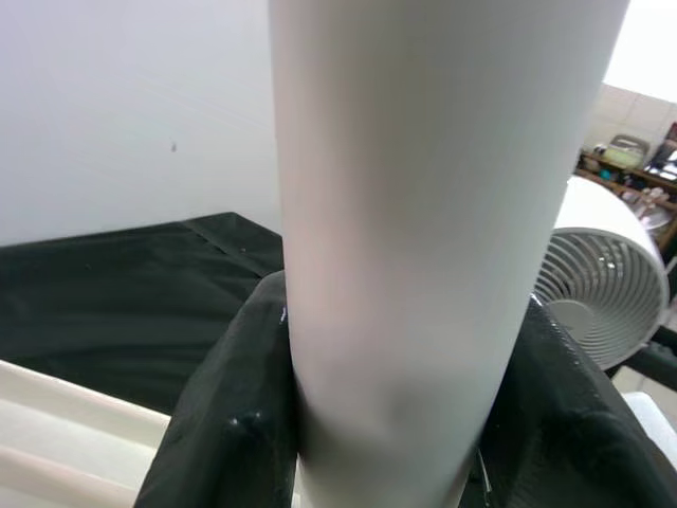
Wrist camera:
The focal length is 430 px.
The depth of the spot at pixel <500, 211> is 2 inches.
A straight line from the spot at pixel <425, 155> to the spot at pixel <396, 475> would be 2 inches long.
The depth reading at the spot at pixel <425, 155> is 2 inches.
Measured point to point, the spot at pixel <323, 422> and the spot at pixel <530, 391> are 1 inch apart.
